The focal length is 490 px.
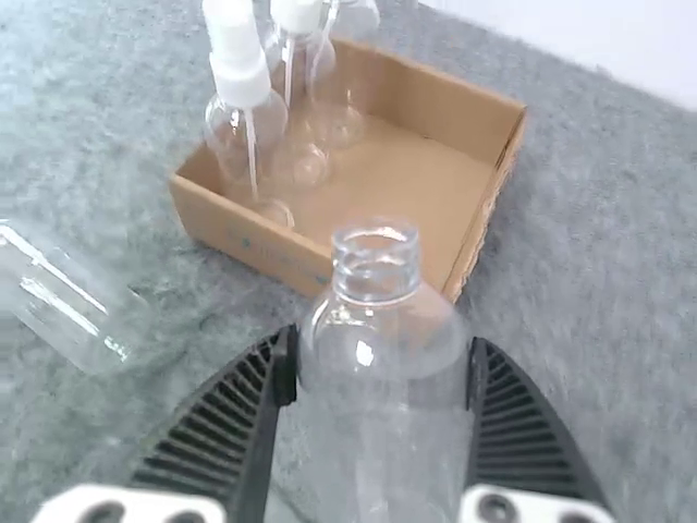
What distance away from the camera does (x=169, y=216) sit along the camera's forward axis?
32.8cm

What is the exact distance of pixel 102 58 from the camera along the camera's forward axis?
0.426m

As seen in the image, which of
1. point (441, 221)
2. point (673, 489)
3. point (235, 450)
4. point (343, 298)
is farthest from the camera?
point (441, 221)

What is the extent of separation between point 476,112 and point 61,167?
30.2cm

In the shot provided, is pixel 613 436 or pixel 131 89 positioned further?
pixel 131 89

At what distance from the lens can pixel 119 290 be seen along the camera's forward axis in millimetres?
294

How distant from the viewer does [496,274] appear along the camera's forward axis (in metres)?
0.327

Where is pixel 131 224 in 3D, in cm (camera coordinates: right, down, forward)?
(-14.9, -2.5, 32.3)

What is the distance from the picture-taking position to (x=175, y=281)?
0.297 meters

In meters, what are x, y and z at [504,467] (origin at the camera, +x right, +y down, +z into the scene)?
(0.026, 0.037, 0.088)

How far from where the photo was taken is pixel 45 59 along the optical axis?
41.6 cm

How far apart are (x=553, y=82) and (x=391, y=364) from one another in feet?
1.352

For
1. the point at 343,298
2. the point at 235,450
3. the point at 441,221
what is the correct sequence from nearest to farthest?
the point at 235,450
the point at 343,298
the point at 441,221

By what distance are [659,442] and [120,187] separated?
37.2 centimetres

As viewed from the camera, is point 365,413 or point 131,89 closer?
point 365,413

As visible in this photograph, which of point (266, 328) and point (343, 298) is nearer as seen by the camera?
point (343, 298)

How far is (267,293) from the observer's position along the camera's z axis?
296 millimetres

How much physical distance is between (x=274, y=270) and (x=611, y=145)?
294mm

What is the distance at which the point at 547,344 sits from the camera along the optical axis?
0.301m

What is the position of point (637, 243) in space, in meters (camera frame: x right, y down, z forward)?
(0.195, -0.013, 0.344)

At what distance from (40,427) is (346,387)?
20.3 cm

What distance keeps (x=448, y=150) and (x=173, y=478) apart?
13.90 inches

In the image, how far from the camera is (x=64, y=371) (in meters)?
0.262
